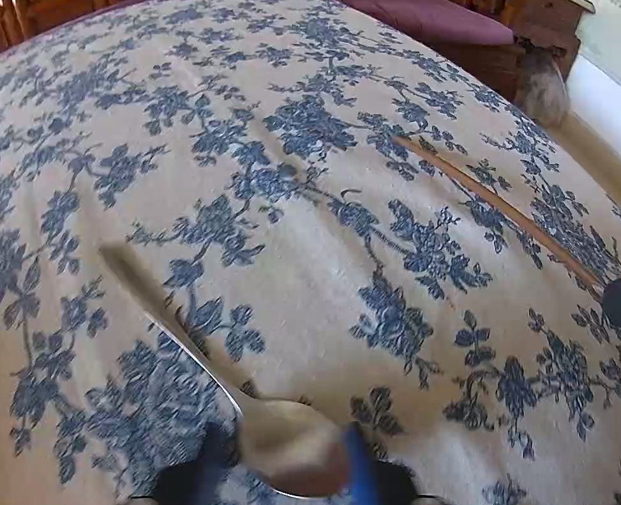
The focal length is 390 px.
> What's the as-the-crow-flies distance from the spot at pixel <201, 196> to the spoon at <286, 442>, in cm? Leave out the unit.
12.6
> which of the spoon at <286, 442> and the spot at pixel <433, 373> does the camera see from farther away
spot at pixel <433, 373>
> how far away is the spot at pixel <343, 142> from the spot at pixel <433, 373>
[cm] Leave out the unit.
14.2
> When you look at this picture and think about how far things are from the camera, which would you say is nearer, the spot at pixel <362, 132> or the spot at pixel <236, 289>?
spot at pixel <236, 289>
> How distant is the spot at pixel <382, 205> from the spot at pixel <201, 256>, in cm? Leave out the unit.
9.1
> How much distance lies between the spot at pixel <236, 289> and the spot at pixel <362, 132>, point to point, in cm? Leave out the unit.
13.5
